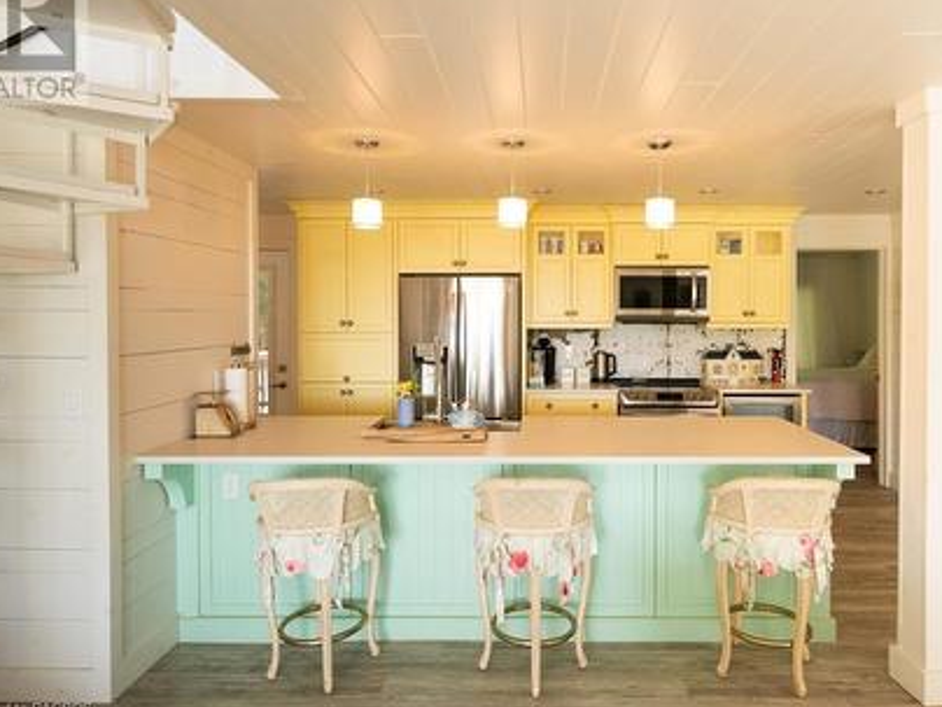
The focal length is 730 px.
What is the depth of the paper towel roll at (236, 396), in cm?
354.9
